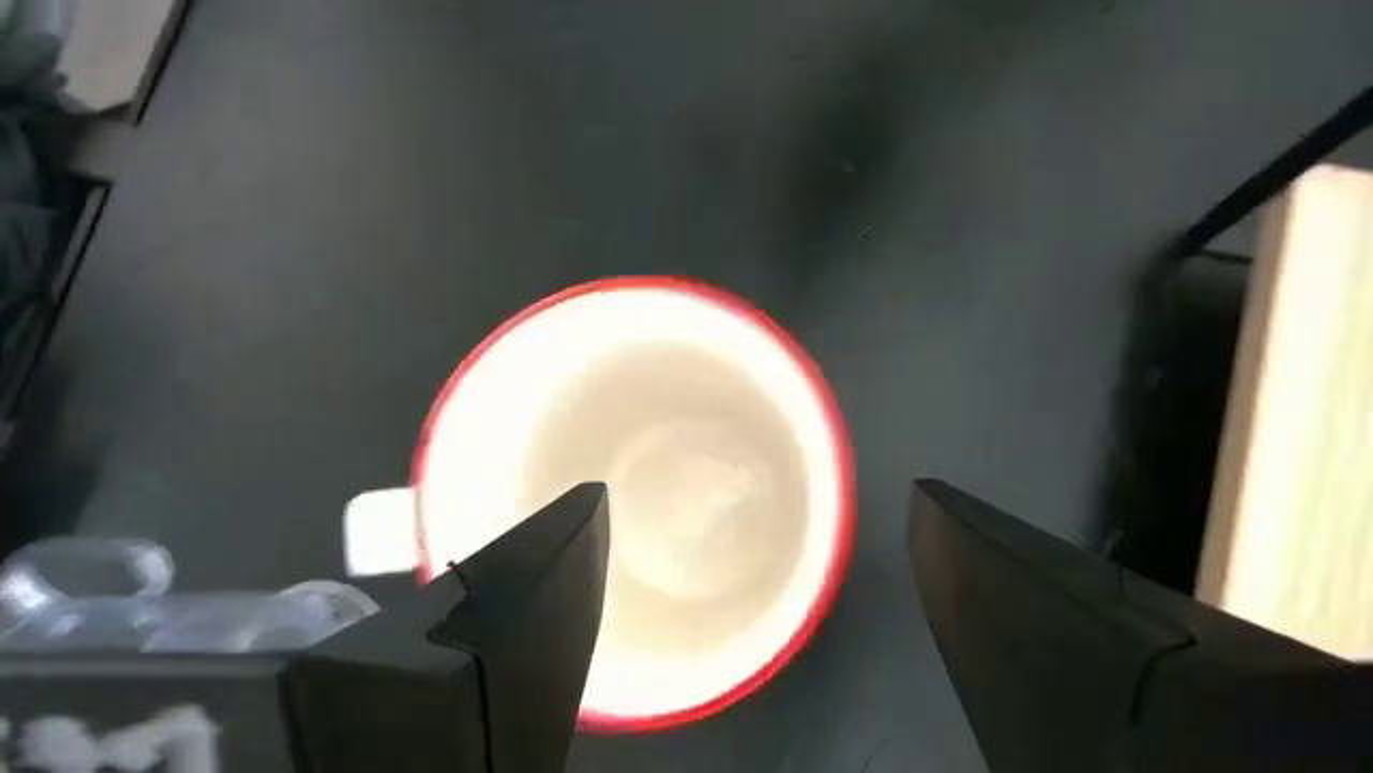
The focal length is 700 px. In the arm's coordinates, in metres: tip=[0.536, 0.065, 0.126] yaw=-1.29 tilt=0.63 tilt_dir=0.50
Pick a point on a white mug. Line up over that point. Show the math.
White mug: pixel (640, 387)
Spot straight below the gripper: (779, 540)
Offset right in the picture ≈ -0.027 m
Offset up in the picture ≈ 0.030 m
Picture right, in the arm's axes = (cos(yaw), sin(yaw)) = (cos(-1.29), sin(-1.29)) = (0.277, -0.961)
Picture up, in the arm's axes = (-sin(yaw), cos(yaw)) = (0.961, 0.277)
Move = offset right * picture right + offset up * picture up = -0.027 * (0.277, -0.961) + 0.030 * (0.961, 0.277) = (0.021, 0.034) m
Target = tip + move = (0.536, 0.065) + (0.021, 0.034) = (0.557, 0.099) m
Distance to move = sqrt(0.021^2 + 0.034^2) = 0.040 m
Lined up before moving (within 0.02 m)? 0.040 >= 0.02, so no
